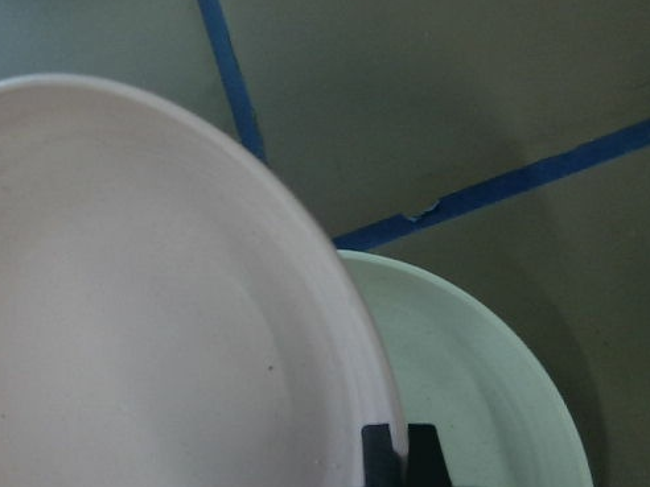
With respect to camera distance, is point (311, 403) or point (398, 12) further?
point (398, 12)

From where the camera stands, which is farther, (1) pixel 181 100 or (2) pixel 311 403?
(1) pixel 181 100

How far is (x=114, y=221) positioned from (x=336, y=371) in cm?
8.2

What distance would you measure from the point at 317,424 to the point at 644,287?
139 millimetres

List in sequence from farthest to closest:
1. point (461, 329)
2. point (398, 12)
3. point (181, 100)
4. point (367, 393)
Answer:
point (181, 100) > point (398, 12) > point (461, 329) > point (367, 393)

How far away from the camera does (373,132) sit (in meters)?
0.26

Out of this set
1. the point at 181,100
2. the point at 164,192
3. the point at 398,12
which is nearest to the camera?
the point at 164,192

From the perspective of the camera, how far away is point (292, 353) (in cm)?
17.1

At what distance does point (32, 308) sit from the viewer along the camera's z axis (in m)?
0.20

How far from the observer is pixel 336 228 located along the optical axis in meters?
0.26

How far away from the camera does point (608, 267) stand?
0.23 m

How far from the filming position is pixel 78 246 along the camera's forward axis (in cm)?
19.3

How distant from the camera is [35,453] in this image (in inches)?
8.03

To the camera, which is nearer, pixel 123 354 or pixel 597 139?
pixel 123 354

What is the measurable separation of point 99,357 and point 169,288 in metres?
0.03

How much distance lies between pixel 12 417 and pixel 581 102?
23.4cm

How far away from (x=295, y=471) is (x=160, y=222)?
0.08 m

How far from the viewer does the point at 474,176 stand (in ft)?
0.81

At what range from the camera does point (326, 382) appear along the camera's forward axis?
165mm

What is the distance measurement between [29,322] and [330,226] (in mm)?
119

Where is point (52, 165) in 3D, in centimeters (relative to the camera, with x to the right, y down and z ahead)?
(-8.1, -2.3, 18.6)

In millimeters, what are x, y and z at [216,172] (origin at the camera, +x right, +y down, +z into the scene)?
(-29, -19, 162)

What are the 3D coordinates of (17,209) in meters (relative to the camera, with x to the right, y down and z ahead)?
(-0.096, -0.011, 0.196)
